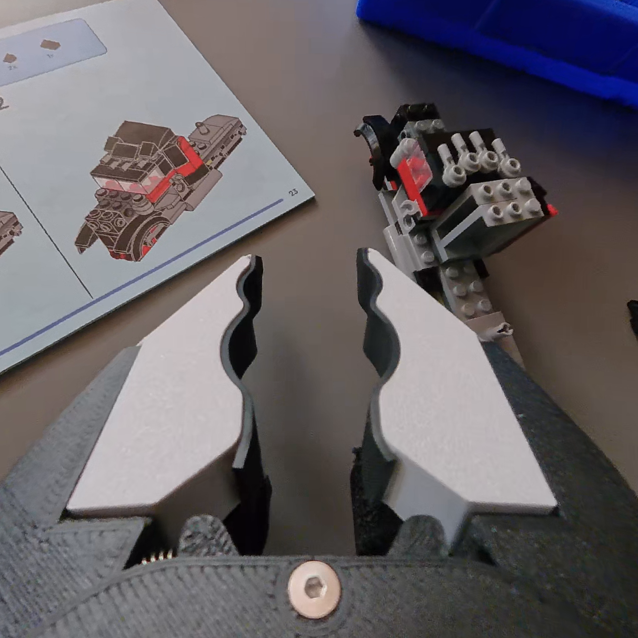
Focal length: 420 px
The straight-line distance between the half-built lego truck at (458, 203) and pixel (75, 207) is 0.138 metres.
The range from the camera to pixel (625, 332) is 0.204 metres.
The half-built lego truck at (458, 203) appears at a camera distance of 0.149 metres.
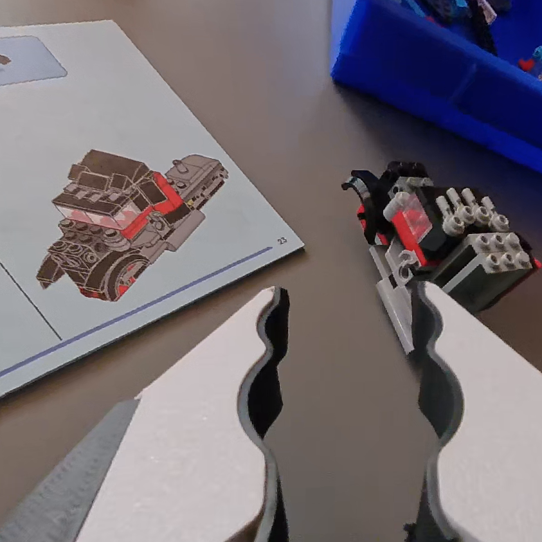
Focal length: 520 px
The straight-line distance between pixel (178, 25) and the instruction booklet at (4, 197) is 0.129 metres.
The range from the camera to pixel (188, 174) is 0.214 metres.
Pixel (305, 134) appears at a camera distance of 0.254 metres.
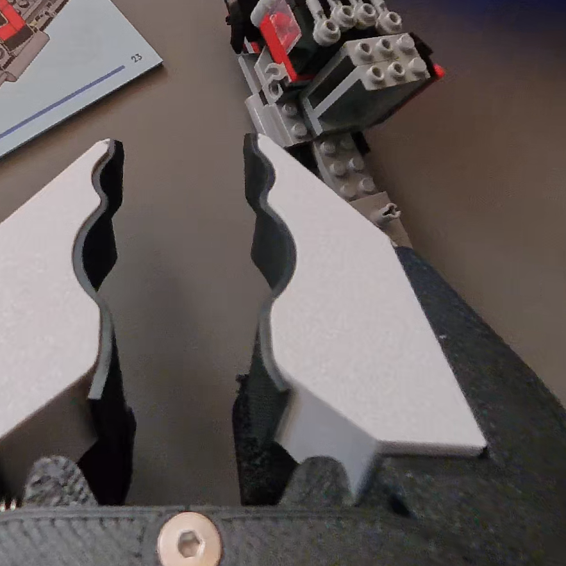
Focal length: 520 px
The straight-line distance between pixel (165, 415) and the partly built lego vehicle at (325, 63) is 0.113 metres.
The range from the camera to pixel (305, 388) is 0.074 metres.
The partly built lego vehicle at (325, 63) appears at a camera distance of 0.153 metres.
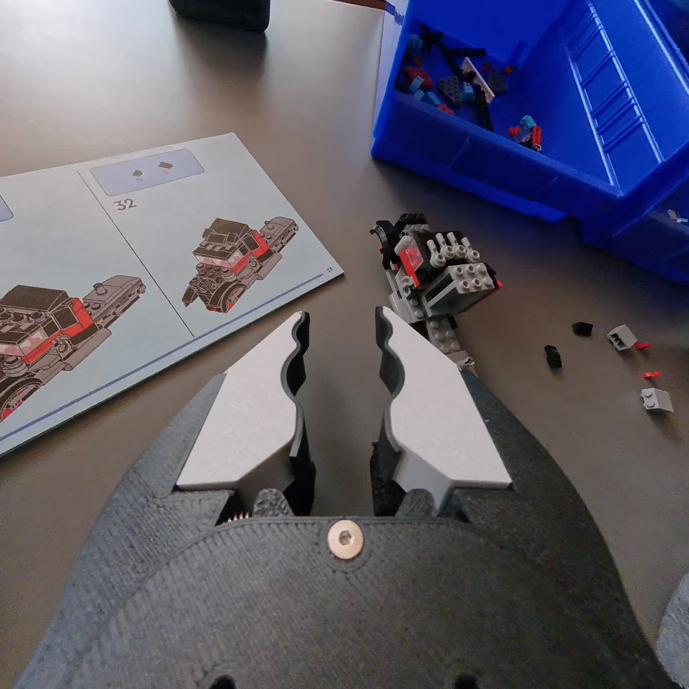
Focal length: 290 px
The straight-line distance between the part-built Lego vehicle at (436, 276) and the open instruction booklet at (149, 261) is 0.153 metres.
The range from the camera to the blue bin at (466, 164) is 0.211 metres.
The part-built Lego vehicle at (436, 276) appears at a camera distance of 0.159 metres.
